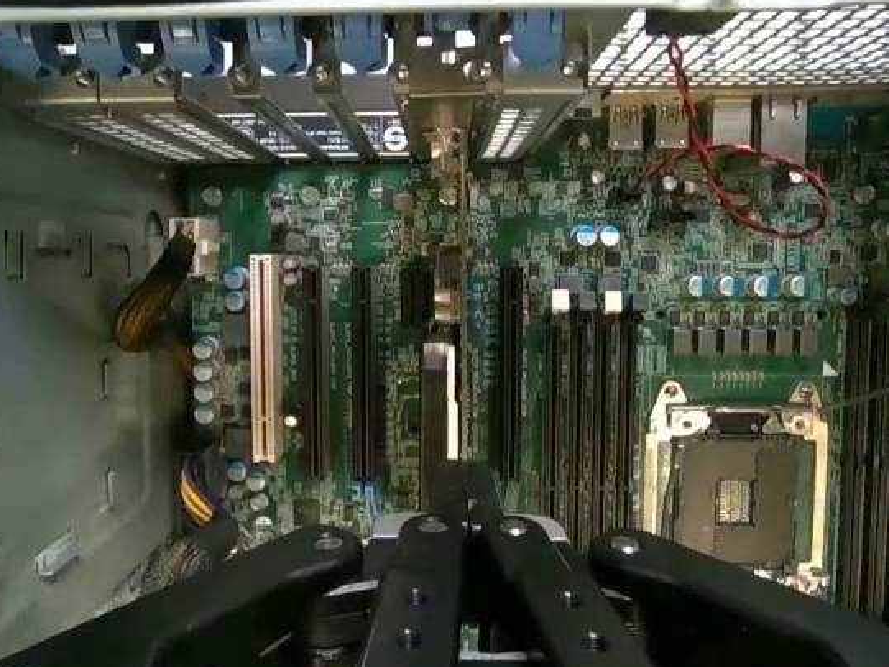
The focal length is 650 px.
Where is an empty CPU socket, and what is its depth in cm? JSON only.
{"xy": [738, 493], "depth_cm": 26.9}
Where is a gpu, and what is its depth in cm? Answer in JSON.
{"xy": [442, 380], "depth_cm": 20.0}
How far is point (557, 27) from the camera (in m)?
0.144
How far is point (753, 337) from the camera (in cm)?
26.1
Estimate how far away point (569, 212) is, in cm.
26.8
